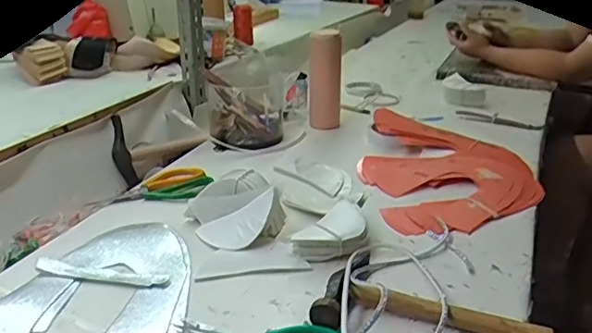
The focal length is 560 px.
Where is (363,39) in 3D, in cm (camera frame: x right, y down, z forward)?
(24.8, -47.0, 207.0)

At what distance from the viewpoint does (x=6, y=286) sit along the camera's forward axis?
66.0 centimetres

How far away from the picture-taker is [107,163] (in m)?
0.953

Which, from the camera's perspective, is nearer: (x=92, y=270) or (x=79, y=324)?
(x=79, y=324)

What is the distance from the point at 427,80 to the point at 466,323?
101.6 centimetres

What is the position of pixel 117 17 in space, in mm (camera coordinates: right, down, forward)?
(-439, -366, 1372)

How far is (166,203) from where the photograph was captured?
81.8cm

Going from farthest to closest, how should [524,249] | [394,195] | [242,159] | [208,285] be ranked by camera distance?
[242,159] > [394,195] > [524,249] > [208,285]

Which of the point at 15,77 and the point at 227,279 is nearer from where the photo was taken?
the point at 227,279

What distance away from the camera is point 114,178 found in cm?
95.0

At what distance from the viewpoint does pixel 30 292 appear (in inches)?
25.60

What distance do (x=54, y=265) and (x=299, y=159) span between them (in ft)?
1.437

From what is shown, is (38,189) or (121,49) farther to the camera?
(121,49)

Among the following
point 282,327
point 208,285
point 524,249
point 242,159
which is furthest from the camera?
point 242,159

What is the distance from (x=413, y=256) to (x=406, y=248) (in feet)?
0.068

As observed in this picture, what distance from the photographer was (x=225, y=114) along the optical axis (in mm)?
1049

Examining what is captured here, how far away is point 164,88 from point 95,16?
0.383 metres

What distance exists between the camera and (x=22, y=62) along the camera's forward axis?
110.6 cm

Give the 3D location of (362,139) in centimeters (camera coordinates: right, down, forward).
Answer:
(12.7, -5.3, 107.8)

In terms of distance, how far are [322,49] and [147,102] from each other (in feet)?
1.144

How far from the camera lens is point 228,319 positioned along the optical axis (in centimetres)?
62.2

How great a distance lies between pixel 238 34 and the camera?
4.538 feet

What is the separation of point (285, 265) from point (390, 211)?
20.6cm
